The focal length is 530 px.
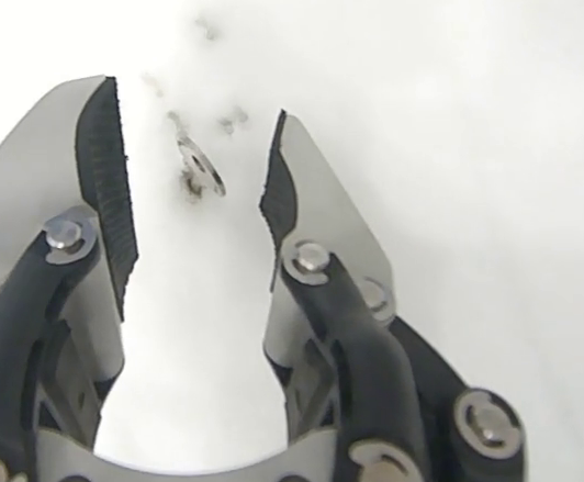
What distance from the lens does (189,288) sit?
0.168 meters

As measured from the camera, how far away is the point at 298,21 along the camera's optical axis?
0.448 feet

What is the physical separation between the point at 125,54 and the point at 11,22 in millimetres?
48

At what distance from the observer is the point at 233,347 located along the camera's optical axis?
17.0 cm

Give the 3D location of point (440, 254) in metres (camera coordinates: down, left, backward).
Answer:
(0.003, -0.038, -0.147)

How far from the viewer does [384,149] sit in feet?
0.465

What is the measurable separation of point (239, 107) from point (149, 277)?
6.4 centimetres

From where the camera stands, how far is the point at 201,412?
180mm

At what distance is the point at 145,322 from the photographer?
0.176 metres

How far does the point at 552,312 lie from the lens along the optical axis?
0.145 metres

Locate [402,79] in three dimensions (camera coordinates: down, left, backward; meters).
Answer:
(-0.041, -0.029, -0.135)

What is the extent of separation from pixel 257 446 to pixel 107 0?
5.81 inches

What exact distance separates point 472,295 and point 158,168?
94 millimetres

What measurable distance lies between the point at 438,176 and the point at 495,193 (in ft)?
0.045

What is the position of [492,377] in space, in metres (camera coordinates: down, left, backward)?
(0.034, -0.051, -0.153)

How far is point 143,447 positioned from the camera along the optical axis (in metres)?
0.190

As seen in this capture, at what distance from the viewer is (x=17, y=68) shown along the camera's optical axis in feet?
0.534

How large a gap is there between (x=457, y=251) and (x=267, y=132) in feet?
0.192
